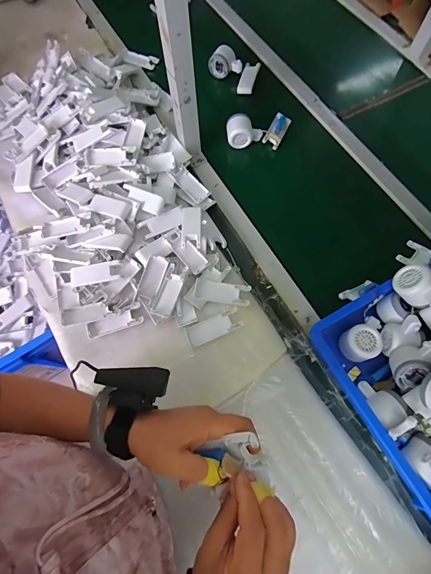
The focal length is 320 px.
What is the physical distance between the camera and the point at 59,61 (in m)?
0.756

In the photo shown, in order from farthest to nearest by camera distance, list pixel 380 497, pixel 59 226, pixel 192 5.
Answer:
pixel 192 5 → pixel 59 226 → pixel 380 497

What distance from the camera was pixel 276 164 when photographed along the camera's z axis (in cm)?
77.5

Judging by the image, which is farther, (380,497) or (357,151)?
(357,151)

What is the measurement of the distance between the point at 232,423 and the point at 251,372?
0.822ft

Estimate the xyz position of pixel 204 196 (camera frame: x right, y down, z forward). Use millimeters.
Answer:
(-23, -195, 677)

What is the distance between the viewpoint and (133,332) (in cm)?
58.7

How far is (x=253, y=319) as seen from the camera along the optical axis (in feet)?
1.904

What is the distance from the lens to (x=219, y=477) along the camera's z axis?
0.928ft

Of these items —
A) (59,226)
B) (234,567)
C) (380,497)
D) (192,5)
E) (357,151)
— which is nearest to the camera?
(234,567)

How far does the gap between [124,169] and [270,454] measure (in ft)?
1.995

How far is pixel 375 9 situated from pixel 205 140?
0.691 metres

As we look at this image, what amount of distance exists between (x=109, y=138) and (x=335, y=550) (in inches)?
33.19

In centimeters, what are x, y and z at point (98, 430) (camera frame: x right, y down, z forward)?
(-11.7, 14.4, 31.7)

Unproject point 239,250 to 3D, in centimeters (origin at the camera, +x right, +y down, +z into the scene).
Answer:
(5.0, -7.6, 65.4)

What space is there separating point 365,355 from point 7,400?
0.510m

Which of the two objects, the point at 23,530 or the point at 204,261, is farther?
the point at 204,261

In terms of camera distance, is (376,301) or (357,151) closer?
(376,301)

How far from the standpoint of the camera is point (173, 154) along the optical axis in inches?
26.56

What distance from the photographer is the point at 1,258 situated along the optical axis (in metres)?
0.830

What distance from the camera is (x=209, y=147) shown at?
803 millimetres

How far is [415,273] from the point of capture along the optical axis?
1.671 ft

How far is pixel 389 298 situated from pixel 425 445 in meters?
0.233
